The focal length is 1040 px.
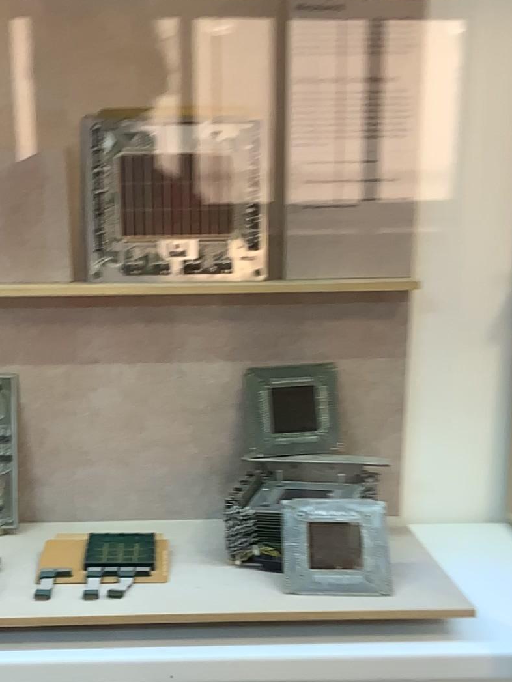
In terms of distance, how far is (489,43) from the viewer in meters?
1.22

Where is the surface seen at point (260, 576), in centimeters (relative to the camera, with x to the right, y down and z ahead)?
(0, 24, 106)

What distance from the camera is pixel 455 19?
1.20 meters

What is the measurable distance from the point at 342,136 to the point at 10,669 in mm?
672

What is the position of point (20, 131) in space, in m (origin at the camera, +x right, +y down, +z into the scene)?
(-0.26, -0.23, 1.17)

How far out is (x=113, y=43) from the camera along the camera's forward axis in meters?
1.18

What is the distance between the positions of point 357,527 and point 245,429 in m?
0.22

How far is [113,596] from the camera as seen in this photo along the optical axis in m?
1.00

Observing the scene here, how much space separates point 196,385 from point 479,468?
375mm

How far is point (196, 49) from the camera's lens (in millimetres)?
1177

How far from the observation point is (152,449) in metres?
1.24

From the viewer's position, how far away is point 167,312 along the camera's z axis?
121 centimetres

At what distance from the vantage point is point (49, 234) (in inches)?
47.3

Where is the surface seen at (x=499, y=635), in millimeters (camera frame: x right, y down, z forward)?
(236, 285, 1008)

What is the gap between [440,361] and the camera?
49.7 inches
